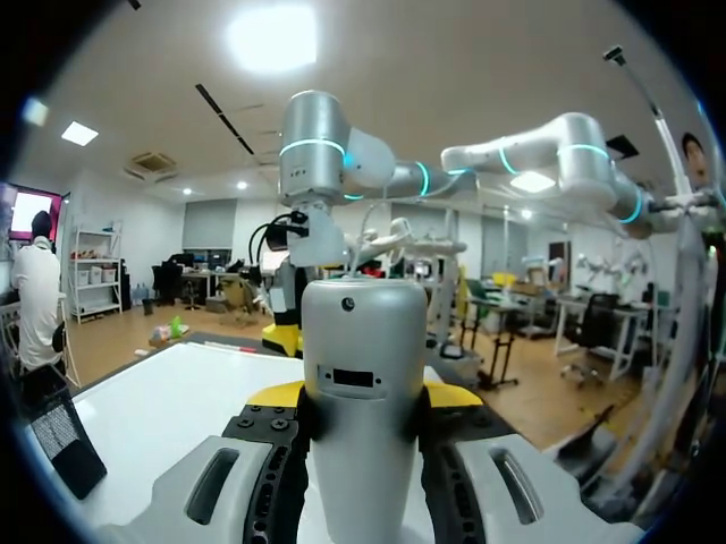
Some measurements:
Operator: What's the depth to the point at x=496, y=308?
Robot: Approx. 5.8 feet
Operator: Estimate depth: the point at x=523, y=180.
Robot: Approx. 9.9 feet
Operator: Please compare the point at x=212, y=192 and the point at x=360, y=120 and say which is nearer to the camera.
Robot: The point at x=360, y=120
